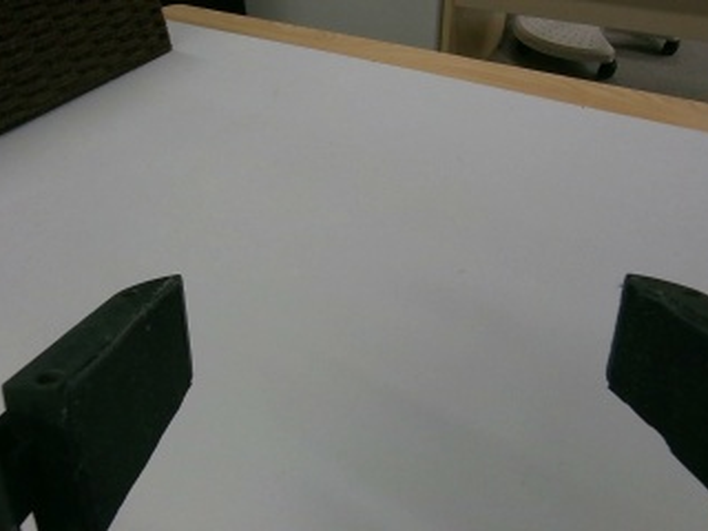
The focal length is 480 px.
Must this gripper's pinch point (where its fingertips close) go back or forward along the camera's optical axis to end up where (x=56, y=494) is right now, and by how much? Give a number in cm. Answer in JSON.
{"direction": "back", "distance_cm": 5.0}

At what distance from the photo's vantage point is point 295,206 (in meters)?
0.320

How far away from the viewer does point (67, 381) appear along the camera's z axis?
0.200ft

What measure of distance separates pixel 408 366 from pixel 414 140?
20.1 cm

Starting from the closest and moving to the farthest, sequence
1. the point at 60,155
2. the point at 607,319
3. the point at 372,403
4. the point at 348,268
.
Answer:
the point at 372,403, the point at 607,319, the point at 348,268, the point at 60,155

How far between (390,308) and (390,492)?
0.308 feet

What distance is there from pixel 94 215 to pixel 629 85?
180.7 centimetres

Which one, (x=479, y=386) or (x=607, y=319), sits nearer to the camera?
(x=479, y=386)

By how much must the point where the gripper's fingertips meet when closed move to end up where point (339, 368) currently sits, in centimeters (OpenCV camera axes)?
(-1.6, 4.3, 11.8)

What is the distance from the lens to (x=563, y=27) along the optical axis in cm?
170.3

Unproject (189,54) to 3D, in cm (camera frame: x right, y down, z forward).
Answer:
(-17.6, -22.6, 51.2)

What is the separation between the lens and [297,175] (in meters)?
0.344

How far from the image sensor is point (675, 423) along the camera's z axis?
81 millimetres

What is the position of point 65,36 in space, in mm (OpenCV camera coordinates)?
(-256, -204, 424)

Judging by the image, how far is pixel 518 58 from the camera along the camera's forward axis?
1.806m

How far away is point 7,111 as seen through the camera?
40.4 centimetres

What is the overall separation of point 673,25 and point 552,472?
1359 mm

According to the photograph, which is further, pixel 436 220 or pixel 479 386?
pixel 436 220

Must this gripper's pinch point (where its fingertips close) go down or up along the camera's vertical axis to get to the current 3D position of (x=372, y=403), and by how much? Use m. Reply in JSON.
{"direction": "down", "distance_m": 0.056}

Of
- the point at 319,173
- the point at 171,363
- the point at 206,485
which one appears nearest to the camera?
the point at 171,363

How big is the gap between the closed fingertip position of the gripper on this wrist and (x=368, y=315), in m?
0.142

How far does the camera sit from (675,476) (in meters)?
0.187

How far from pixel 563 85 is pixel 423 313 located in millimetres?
328

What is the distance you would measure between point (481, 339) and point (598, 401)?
5.7 cm

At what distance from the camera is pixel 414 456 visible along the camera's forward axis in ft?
0.651

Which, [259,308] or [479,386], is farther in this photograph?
[259,308]

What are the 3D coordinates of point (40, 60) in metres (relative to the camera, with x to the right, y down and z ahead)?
(-0.271, -0.177, 0.413)
